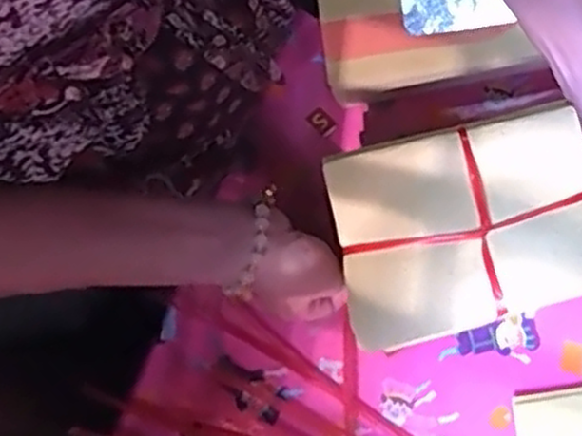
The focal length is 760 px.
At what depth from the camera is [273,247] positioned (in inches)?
18.81

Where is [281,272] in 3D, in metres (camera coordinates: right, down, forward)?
(-0.001, 0.032, 0.478)

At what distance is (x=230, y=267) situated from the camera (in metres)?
0.466

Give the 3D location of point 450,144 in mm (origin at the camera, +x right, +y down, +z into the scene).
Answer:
(99, -45, 460)

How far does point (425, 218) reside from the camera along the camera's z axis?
18.13 inches

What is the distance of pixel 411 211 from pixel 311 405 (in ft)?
0.608

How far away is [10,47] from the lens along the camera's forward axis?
302 mm

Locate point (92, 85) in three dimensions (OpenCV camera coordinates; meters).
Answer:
(-0.084, -0.061, 0.369)

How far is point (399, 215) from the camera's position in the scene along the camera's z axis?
46.4cm

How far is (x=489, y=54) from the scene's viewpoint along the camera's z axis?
549 millimetres

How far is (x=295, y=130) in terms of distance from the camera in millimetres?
617

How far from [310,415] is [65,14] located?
1.170ft

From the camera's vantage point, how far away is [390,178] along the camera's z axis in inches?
18.36

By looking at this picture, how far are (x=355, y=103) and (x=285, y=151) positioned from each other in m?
0.066

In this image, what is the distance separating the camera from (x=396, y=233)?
46.5cm
